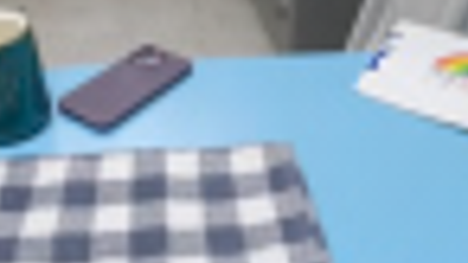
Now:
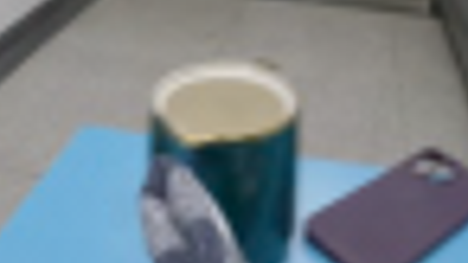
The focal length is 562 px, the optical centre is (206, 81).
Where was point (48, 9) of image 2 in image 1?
out of view
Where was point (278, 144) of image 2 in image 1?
[25, 45]
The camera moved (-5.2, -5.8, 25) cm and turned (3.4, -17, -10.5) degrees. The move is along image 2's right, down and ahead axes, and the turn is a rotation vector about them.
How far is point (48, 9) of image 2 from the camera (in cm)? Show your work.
In image 1: out of view, so can't triangulate
Depth by eye ≈ 319.1 cm
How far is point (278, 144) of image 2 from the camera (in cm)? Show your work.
In image 1: (25, 45)
Lens distortion: too large to triangulate
Depth by eye ≈ 33.4 cm
